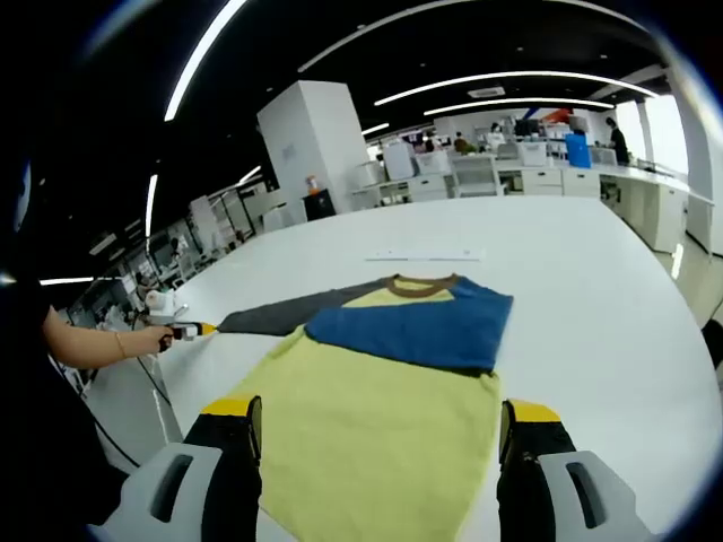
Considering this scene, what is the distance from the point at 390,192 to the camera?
2.814 m

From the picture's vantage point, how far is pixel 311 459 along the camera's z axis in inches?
7.78

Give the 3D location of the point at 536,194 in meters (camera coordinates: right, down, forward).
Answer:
(1.456, -0.855, 1.686)

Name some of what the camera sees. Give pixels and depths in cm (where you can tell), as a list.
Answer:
- blue sleeve (415, 325): 32.4 cm
- yellow-green T-shirt (373, 418): 22.6 cm
- white table (588, 305)
- grey sleeve (282, 316): 47.2 cm
- brown collar (420, 282): 43.5 cm
- flat white sheet (424, 255): 54.0 cm

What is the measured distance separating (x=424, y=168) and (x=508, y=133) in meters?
4.027

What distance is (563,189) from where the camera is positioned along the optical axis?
1488mm

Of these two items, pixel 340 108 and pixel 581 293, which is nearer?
pixel 581 293

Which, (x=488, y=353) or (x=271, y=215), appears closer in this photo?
(x=488, y=353)

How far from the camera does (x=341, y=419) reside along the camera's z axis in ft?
0.769

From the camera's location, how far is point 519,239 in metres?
0.474

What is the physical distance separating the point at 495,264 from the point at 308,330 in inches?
14.07

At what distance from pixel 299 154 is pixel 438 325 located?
10.552ft

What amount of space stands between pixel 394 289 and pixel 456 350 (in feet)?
0.637

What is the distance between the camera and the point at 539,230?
48.4 centimetres

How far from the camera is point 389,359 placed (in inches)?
11.52

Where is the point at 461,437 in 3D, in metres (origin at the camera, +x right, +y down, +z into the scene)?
(0.079, 0.135, 0.178)

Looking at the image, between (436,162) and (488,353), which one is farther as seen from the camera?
(436,162)

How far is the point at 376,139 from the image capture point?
5.163 metres
